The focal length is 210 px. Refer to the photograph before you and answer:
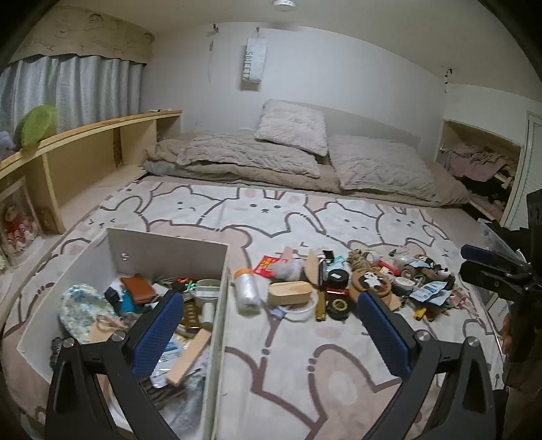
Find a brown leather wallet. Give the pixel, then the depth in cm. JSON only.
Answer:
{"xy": [137, 289], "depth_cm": 31.4}

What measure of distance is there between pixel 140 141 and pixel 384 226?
4.025ft

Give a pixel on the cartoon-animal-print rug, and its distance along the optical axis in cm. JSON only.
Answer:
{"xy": [298, 372], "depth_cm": 26.3}

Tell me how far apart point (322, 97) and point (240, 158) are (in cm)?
71.4

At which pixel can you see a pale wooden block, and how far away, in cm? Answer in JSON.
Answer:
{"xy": [188, 355], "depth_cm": 21.2}

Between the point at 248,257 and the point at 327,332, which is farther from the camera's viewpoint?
the point at 248,257

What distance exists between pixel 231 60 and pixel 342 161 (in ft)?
3.01

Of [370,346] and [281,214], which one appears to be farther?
[281,214]

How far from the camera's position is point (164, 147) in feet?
2.86

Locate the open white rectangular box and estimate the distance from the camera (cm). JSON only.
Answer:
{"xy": [216, 325], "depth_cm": 21.4}

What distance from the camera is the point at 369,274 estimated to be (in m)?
0.42

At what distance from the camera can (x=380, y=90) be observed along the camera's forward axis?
3.291 ft

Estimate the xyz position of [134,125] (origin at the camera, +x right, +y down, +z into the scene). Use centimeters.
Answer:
(-71.5, -56.4, 82.6)

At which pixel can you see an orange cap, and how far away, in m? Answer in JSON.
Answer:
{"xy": [244, 272], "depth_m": 0.405}

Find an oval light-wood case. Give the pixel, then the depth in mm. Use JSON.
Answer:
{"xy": [289, 292], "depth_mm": 371}

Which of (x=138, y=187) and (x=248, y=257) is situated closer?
(x=248, y=257)

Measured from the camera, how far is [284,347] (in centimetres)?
30.5

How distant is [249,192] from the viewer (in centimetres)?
81.9

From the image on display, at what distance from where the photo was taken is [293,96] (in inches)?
42.42

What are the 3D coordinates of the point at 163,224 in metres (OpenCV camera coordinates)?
(-0.316, -0.023, 0.569)

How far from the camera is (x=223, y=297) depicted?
28.5 centimetres

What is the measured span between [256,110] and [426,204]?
3.793ft

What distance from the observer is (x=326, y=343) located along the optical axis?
31.4 centimetres
